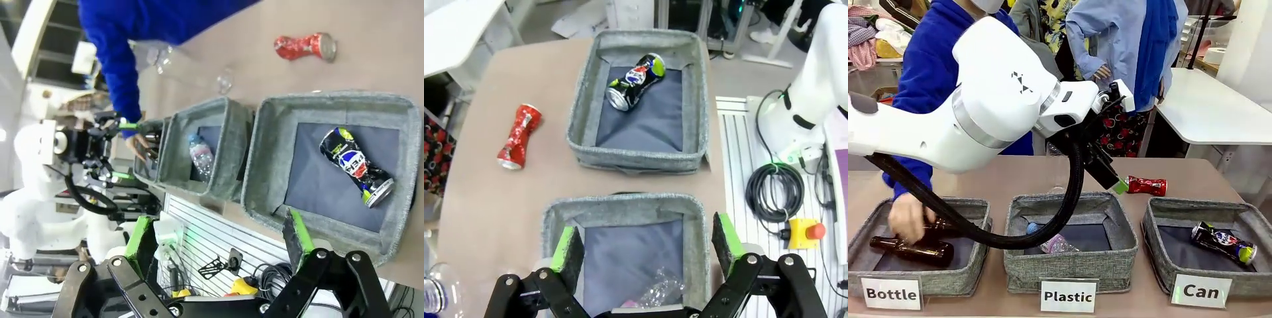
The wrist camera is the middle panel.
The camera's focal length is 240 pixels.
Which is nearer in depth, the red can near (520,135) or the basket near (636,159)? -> the basket
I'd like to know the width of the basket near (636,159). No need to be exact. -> around 9 inches
